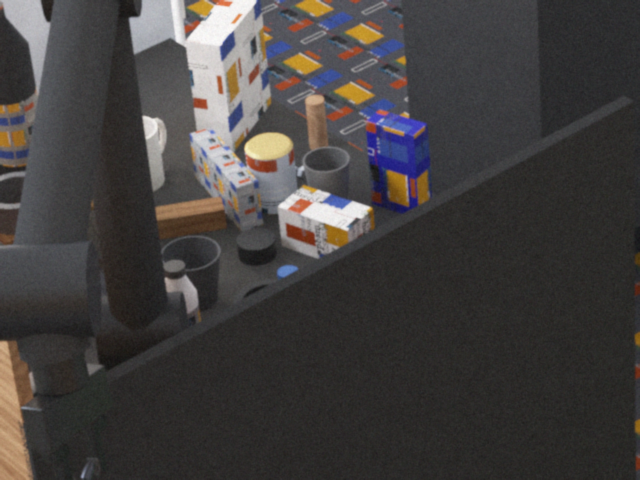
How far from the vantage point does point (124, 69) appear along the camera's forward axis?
120.20 inches

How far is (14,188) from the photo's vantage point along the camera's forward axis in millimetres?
3733

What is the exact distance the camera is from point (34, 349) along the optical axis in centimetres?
265.5

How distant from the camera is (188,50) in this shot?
386.7 cm

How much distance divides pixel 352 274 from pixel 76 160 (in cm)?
49.2

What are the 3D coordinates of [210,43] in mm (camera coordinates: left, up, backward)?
(173, 310, -3845)

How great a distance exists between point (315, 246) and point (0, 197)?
49.0 cm

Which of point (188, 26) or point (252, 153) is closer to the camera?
point (252, 153)

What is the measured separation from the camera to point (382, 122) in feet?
12.148

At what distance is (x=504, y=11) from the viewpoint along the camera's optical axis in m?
4.791

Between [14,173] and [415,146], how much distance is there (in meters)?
0.615

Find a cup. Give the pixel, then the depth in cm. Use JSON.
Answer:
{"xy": [328, 170], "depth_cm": 377.3}

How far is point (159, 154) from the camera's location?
152.10 inches

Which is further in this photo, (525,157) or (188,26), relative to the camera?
(188,26)

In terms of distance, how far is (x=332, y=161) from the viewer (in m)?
3.764

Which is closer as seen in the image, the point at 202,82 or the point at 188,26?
the point at 202,82

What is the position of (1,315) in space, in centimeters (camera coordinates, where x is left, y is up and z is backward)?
(34.3, -8.1, -262.7)

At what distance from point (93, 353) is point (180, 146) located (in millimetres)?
555
